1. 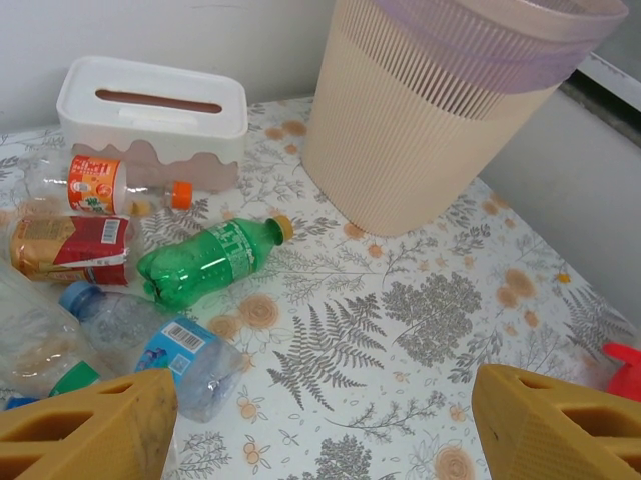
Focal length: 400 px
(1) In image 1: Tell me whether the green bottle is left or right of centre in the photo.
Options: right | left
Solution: left
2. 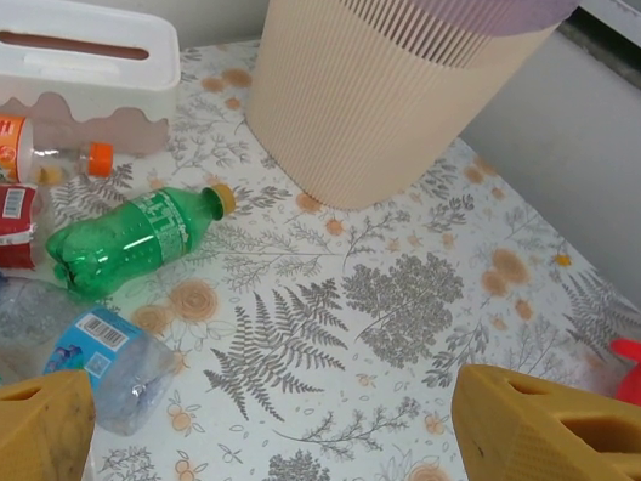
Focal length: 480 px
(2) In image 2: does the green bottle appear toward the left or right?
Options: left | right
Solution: left
